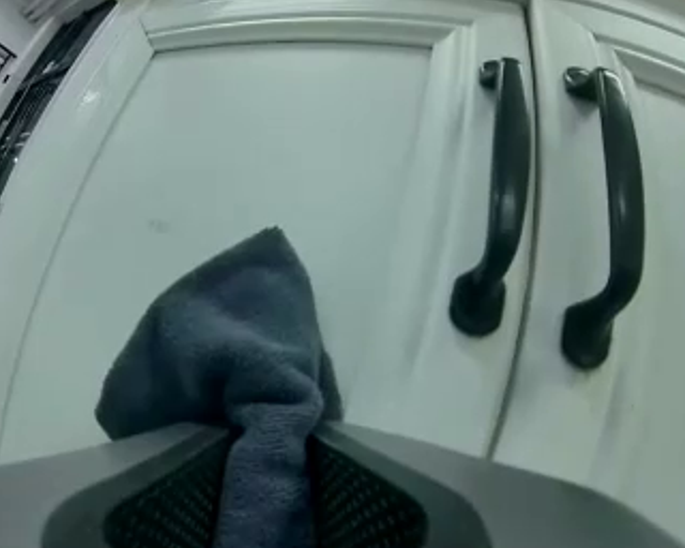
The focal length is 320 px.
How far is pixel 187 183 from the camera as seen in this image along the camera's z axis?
0.14 m

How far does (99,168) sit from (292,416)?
7.04 inches

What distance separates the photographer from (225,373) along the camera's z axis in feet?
0.31

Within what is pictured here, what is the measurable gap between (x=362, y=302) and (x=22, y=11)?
7537 mm

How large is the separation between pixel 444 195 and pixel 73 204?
0.20m

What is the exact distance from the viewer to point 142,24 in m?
0.18

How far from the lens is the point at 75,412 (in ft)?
0.38

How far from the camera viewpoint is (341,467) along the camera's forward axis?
85 mm

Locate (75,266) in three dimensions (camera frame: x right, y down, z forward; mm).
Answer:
(-143, -3, 137)

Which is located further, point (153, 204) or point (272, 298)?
point (153, 204)

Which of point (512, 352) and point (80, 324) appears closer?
point (512, 352)

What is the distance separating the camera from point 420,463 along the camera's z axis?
0.08 meters

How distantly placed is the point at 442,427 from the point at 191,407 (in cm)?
8.1

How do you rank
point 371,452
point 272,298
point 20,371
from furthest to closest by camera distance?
point 20,371, point 272,298, point 371,452

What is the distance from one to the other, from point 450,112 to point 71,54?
5.52 m

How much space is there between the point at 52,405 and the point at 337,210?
0.17 m

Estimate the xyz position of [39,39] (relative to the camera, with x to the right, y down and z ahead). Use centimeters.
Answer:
(-499.8, -413.9, 320.1)

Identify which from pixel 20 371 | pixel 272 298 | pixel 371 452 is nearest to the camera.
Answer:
pixel 371 452

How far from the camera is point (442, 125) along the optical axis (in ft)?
0.41

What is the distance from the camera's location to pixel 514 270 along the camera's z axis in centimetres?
10.5

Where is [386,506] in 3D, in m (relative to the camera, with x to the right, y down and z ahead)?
(0.012, 0.055, 0.069)

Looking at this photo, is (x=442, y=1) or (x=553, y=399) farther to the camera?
(x=442, y=1)

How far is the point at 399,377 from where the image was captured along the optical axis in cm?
10.3
